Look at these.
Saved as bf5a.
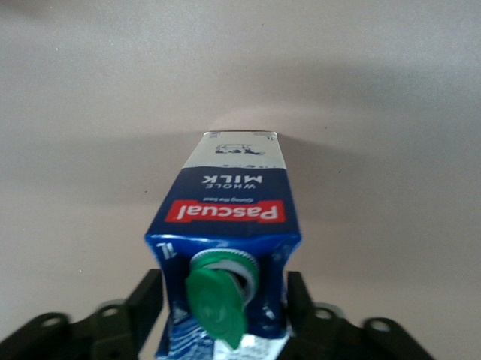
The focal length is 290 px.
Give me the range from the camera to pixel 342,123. About 11 inches from the camera.
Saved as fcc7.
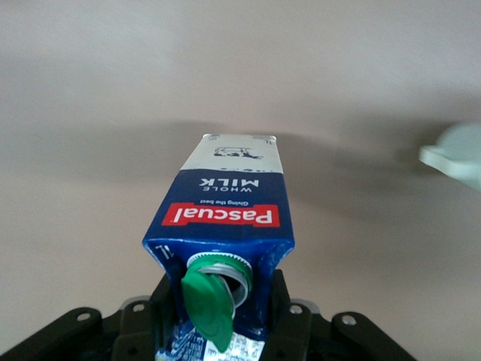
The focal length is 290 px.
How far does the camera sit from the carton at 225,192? Roughly 7 inches from the viewpoint.
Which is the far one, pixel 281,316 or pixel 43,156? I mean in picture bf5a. Probably pixel 43,156.
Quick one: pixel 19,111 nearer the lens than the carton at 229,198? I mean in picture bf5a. No
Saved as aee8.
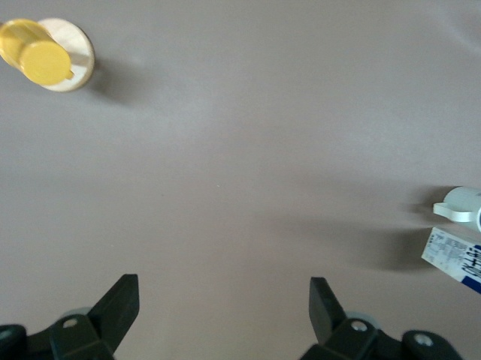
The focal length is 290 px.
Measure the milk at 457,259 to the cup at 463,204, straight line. The distance is about 4 inches.
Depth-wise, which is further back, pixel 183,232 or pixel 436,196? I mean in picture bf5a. That would be pixel 436,196.
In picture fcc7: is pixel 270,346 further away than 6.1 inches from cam No
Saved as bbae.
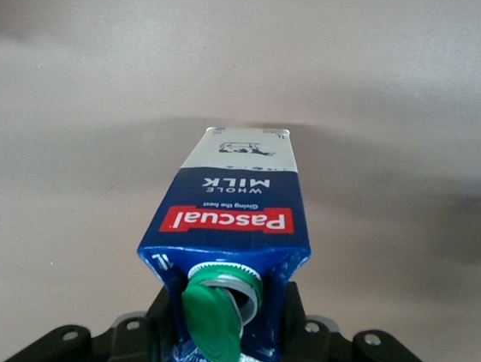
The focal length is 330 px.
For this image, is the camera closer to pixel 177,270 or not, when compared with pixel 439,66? Yes
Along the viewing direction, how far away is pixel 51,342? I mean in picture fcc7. About 4 inches from the camera.
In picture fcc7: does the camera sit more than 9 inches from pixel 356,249 Yes
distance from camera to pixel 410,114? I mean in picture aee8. I'd say 22 inches.
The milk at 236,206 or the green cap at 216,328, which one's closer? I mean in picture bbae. The green cap.
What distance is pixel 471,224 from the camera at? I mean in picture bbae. Around 17 inches.
